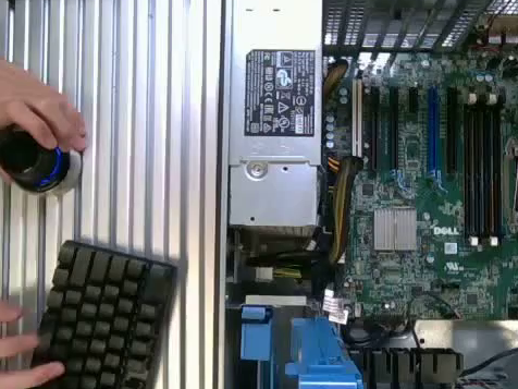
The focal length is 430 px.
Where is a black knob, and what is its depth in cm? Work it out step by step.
Location: (39, 162)
Endpoints: (20, 186), (38, 144)
Size in the image = sqrt((38 - 20)^2 + (186 - 144)^2) = 46 px
Actual size ≈ 4.8 cm
Depth = focal length * actual size / size in the image = 430 * 4.8 / 46 = 44.9 cm
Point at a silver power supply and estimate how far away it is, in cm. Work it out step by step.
Location: (271, 145)
Endpoints: (230, 104), (321, 104)
Size in the image = 321 - 230 = 91 px
Actual size ≈ 6.6 cm
Depth = focal length * actual size / size in the image = 430 * 6.6 / 91 = 31.2 cm
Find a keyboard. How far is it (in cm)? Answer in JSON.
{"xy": [91, 363], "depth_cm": 43.3}
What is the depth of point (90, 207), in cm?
47.7
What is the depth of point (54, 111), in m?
0.436
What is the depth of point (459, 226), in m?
0.446
